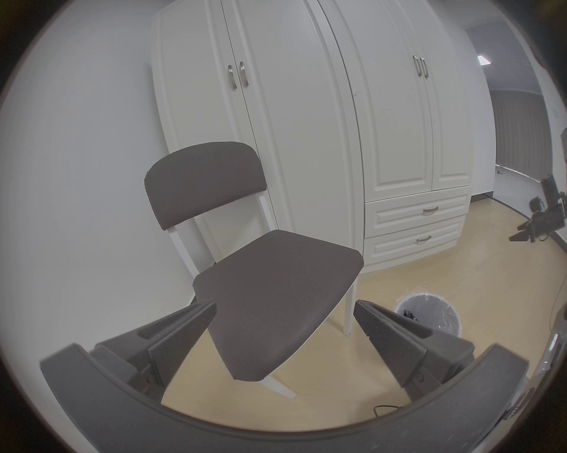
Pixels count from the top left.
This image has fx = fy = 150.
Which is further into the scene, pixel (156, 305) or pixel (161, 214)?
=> pixel (156, 305)
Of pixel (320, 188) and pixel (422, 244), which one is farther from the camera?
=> pixel (422, 244)
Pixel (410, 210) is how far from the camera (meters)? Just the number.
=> 0.613
